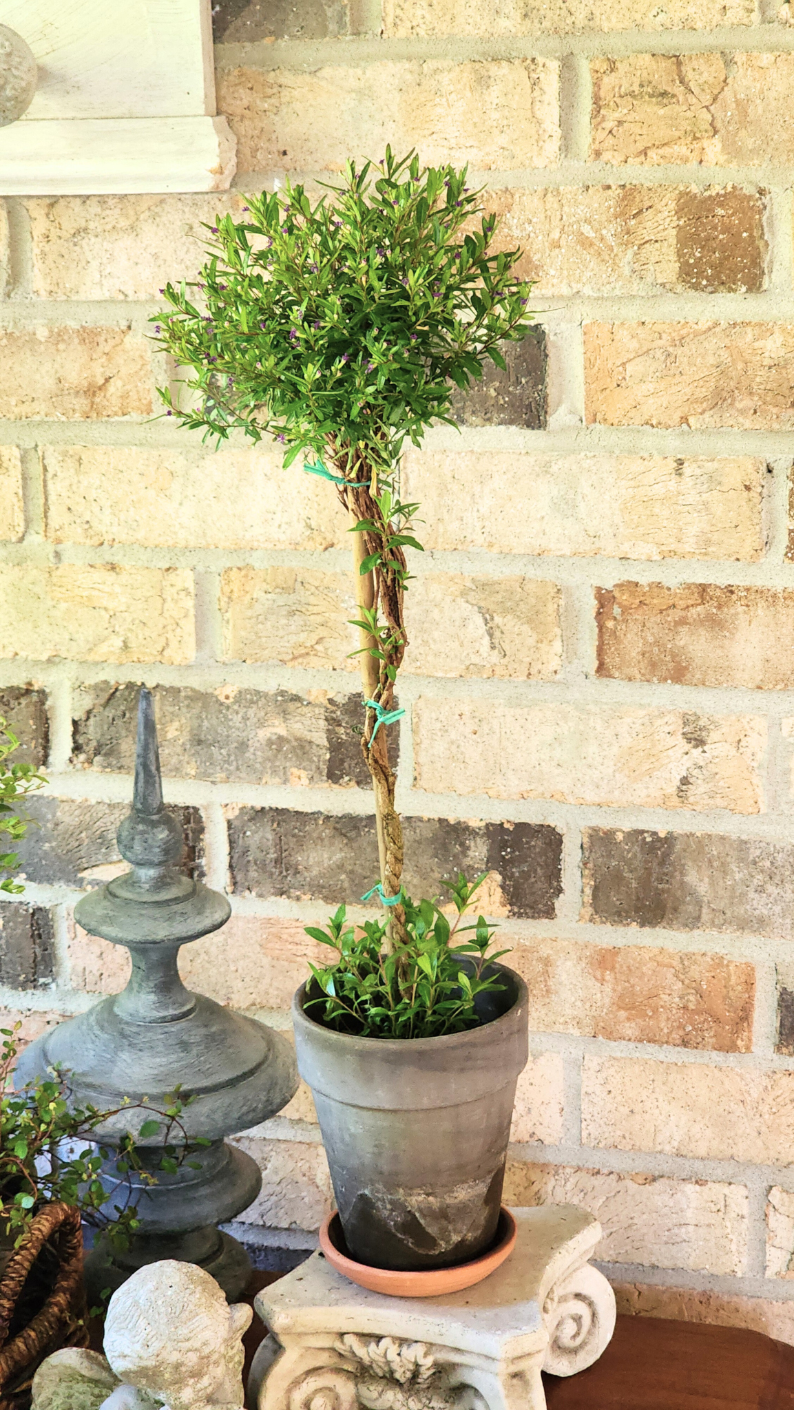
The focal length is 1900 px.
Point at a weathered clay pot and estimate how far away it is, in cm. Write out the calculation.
Position in the image: (419, 1131)
Edges: (399, 1267), (498, 964)
Span in pixels = sqrt((498 - 399)^2 + (1267 - 964)^2) = 319 px
Actual span ≈ 15.6 cm
Distance = focal length * actual span / span in pixels = 1900 * 15.6 / 319 = 92.9 cm
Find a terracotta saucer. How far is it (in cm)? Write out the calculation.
Position in the image: (423, 1278)
Edges: (332, 1265), (508, 1256)
Span in pixels = sqrt((508 - 332)^2 + (1265 - 1256)^2) = 176 px
Actual span ≈ 8.8 cm
Distance = focal length * actual span / span in pixels = 1900 * 8.8 / 176 = 95.0 cm
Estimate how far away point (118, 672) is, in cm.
114.9
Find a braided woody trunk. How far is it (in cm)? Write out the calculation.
Position in the image: (378, 677)
Edges: (361, 461), (395, 939)
Span in pixels = sqrt((395 - 361)^2 + (939 - 461)^2) = 479 px
Actual span ≈ 23.9 cm
Distance = focal length * actual span / span in pixels = 1900 * 23.9 / 479 = 94.8 cm
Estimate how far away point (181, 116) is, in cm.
104.6
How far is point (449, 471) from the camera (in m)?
1.08
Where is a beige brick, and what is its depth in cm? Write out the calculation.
Position in the image: (590, 504)
Edges: (406, 495), (759, 512)
Span in pixels = sqrt((759 - 406)^2 + (512 - 495)^2) = 353 px
Actual span ≈ 19.9 cm
Distance = focal length * actual span / span in pixels = 1900 * 19.9 / 353 = 107.1 cm
